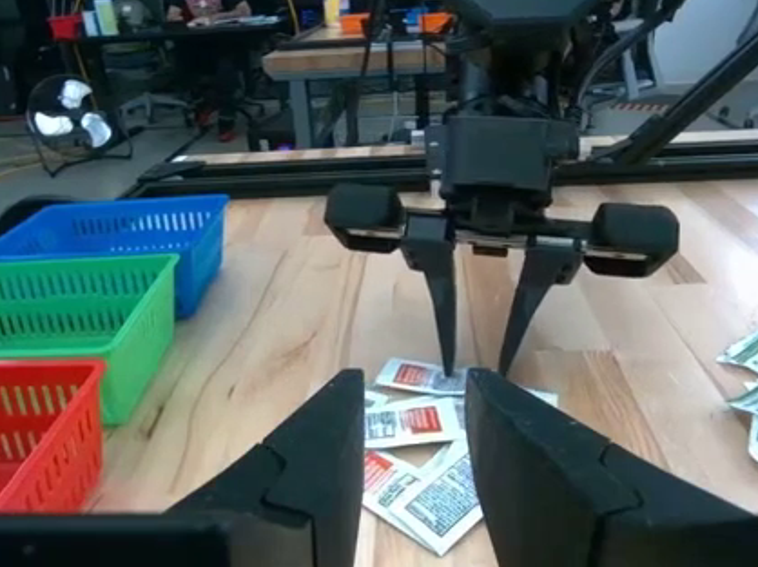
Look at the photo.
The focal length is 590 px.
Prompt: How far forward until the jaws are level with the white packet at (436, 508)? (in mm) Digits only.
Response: 106

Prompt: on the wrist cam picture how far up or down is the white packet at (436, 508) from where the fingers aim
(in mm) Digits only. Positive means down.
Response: 114

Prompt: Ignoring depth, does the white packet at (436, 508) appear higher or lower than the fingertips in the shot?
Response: lower

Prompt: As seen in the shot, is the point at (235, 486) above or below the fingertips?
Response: below

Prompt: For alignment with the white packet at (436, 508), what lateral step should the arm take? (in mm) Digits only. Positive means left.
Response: -20

